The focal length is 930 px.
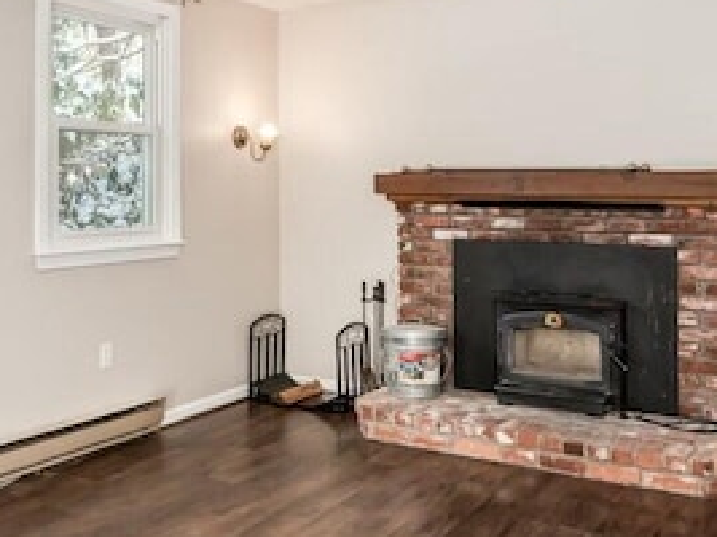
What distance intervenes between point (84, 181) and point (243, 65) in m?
1.44

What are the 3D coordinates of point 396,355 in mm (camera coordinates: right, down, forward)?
(194, 469, 5071)

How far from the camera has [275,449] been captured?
4665mm

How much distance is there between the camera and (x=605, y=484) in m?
4.23

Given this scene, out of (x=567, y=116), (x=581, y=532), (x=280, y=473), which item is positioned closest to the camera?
(x=581, y=532)

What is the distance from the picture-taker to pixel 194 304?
5.29 meters

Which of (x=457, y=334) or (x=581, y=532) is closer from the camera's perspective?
(x=581, y=532)

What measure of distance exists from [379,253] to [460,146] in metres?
0.82

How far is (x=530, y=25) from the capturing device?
5.11 meters

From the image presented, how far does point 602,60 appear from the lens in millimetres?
4924

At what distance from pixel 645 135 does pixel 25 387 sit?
10.9 feet

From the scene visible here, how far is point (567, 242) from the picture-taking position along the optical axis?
493 cm

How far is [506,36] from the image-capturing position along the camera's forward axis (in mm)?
5183

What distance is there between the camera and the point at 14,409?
4.19 meters

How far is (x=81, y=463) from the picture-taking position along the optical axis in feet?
14.5

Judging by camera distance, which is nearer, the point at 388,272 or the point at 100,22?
the point at 100,22

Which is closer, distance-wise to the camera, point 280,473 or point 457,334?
point 280,473

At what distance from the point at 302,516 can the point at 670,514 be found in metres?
1.48

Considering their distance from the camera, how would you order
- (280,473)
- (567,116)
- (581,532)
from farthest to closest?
(567,116) > (280,473) > (581,532)

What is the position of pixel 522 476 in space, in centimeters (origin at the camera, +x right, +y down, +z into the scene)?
(74, 94, 432)

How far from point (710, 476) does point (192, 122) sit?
3179mm

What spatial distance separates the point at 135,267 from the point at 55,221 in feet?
1.91

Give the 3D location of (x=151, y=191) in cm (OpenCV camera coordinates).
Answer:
(-115, -42, 504)
